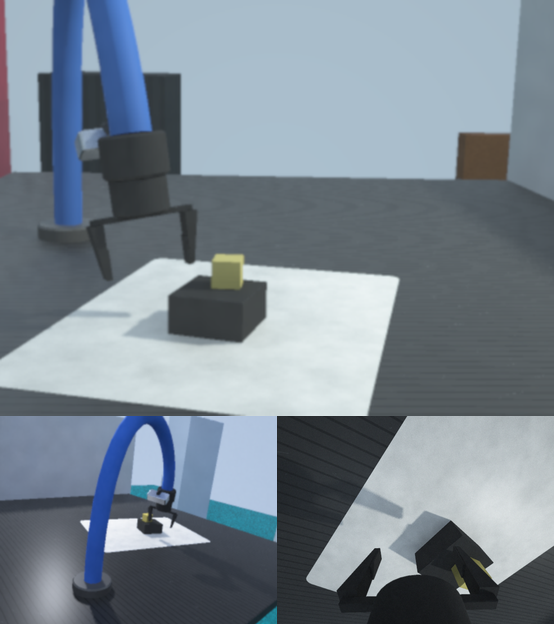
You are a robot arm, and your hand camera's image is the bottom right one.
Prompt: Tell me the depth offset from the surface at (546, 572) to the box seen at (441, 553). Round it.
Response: -0.11 meters

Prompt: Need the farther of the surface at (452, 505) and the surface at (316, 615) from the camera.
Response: The surface at (316, 615)

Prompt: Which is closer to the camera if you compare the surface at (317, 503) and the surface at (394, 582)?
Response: The surface at (394, 582)

